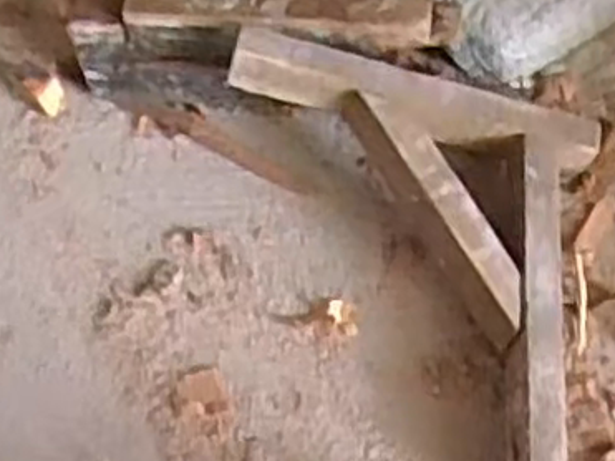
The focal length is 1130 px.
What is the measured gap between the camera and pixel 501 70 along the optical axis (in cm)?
63.7

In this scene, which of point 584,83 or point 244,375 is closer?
point 244,375

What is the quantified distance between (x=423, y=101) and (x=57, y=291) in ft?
0.721

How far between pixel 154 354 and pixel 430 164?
0.172m

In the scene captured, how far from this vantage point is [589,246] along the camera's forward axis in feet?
1.969

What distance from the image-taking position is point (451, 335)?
0.582m

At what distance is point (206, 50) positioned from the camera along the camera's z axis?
61.1cm

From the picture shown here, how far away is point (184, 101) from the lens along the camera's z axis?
0.649 m

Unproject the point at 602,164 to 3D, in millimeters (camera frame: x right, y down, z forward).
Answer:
(164, -36, 627)

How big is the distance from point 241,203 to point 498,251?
150 millimetres

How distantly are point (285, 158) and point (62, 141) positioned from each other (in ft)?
0.427

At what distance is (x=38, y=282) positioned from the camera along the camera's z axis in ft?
1.988

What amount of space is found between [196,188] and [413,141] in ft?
0.433

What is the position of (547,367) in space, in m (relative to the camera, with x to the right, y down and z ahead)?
(0.115, 0.066, 0.539)

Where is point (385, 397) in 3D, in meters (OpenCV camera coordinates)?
(0.039, 0.084, 0.568)

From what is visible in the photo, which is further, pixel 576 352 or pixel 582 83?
pixel 582 83

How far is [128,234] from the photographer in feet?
2.037

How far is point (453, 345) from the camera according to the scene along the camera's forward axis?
0.579 metres

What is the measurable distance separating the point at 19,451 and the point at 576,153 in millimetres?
328

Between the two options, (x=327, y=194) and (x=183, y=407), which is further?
(x=327, y=194)

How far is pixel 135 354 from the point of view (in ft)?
1.914
